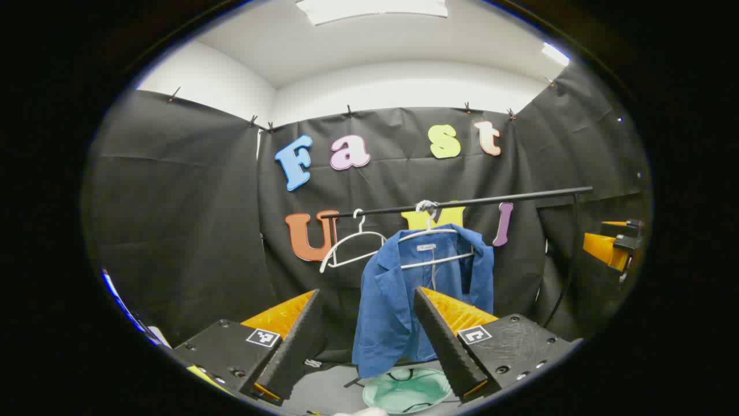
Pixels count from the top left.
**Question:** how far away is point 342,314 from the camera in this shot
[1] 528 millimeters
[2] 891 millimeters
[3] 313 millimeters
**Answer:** 2

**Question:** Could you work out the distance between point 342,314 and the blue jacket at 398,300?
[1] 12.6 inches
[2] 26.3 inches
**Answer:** 2

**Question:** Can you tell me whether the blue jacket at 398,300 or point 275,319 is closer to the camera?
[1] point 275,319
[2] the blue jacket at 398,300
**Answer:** 1

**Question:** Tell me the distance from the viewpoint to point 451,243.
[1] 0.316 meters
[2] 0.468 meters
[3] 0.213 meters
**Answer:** 2

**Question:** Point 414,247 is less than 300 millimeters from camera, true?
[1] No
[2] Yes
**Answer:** 1

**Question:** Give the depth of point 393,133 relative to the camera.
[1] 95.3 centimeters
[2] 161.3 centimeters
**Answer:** 1

